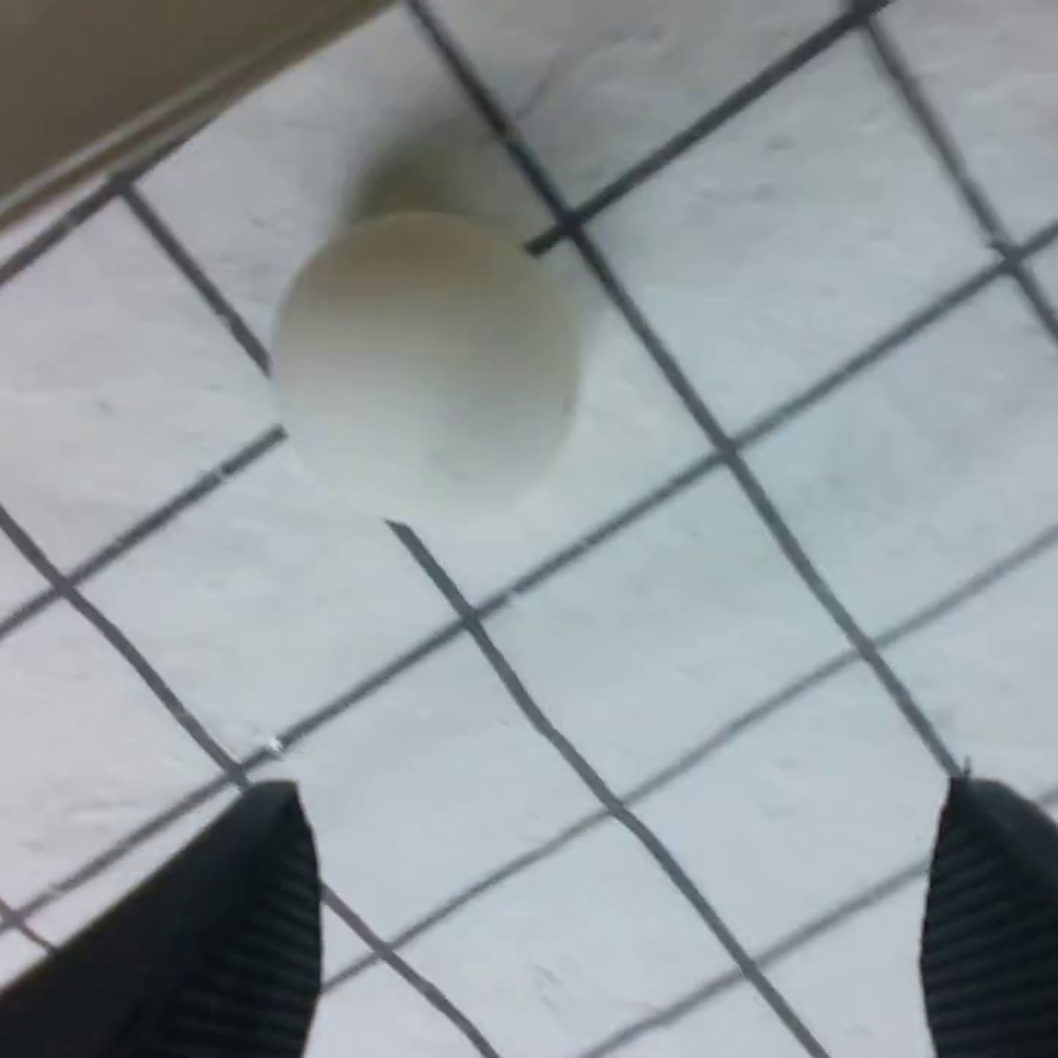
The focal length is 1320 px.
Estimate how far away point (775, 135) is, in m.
0.184
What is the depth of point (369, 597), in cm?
20.5
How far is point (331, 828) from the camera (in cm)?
21.8
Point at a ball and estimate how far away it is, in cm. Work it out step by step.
Location: (426, 335)
Edges: (387, 518), (462, 218)
Size in the image = sqrt((462 - 387)**2 + (518 - 218)**2) = 309 px
True size ~ 4.0 cm
Distance = focal length * true size / size in the image = 1320 * 4.0 / 309 = 17.1 cm
